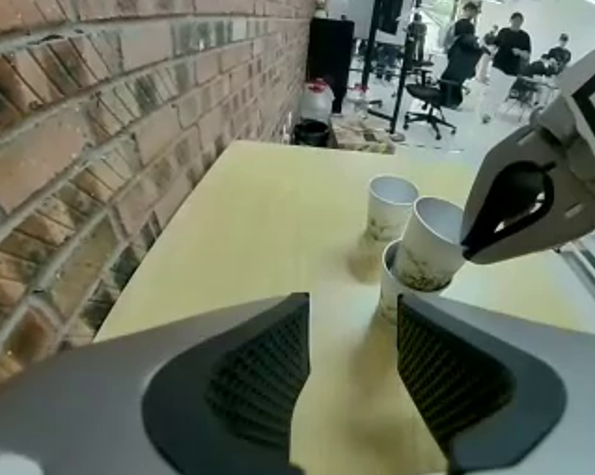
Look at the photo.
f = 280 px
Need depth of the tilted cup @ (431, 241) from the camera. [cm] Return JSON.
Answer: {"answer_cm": 21.6}
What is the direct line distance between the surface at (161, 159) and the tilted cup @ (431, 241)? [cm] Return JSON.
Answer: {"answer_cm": 37.2}
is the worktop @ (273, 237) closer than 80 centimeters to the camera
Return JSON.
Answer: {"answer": true}
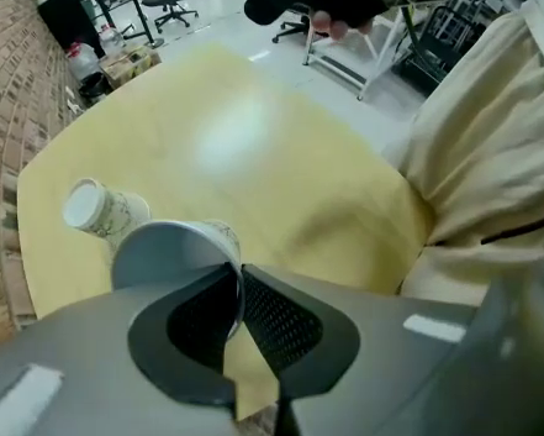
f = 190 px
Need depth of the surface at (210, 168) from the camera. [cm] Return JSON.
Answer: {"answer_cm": 23.8}
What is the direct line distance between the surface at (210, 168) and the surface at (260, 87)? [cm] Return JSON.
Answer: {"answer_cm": 18.3}
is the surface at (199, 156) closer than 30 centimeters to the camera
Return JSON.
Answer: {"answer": true}
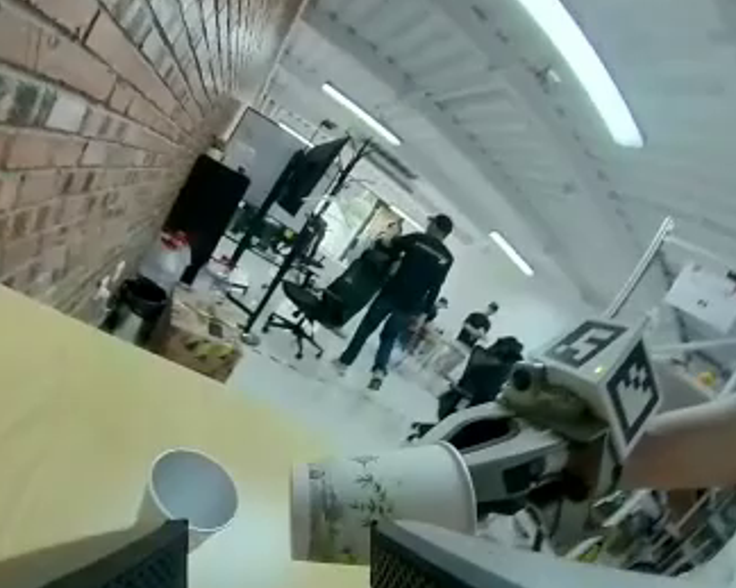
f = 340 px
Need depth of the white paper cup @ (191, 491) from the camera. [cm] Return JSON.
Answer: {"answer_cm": 22.4}
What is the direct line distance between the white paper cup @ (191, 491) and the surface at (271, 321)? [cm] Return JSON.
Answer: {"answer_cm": 293.2}
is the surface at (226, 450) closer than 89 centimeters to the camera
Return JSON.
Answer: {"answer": true}
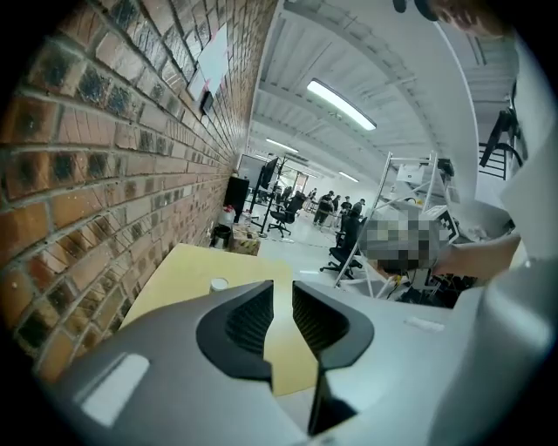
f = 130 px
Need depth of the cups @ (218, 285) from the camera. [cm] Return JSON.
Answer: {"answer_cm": 34.5}
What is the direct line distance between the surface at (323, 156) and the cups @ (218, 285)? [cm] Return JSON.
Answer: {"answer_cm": 482.4}
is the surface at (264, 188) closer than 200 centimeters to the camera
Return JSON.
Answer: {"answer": false}
